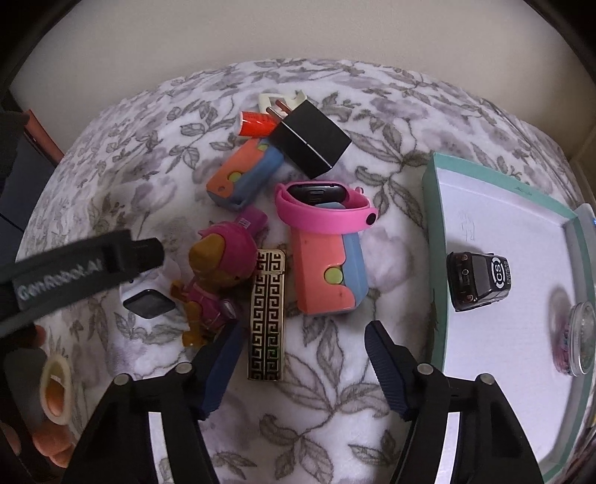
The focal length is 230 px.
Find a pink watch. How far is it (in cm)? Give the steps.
Pixel: (297, 209)
Opposite edges: (276, 205), (376, 209)
Size in pixels = √((376 − 276)² + (209 − 205)²) = 100 px
True size ≈ 6.0 cm
Depth = focal length × true size ÷ size in pixels = 230 × 6.0 ÷ 100 = 13.8 cm
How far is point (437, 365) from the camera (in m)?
0.10
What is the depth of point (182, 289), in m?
0.13
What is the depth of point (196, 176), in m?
0.19
